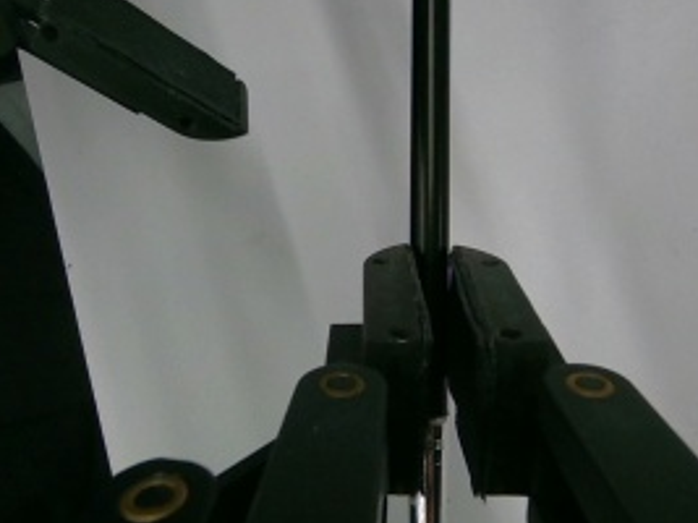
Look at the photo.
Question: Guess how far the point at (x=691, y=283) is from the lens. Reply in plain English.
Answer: Estimated at 16.5 centimeters.

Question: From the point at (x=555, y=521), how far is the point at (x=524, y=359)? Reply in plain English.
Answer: Somewhere around 1.9 centimeters.

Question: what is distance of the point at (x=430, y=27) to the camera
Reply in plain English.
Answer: 8.5 centimeters, roughly.

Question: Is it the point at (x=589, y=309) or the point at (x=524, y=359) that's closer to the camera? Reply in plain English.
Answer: Looks like the point at (x=524, y=359).

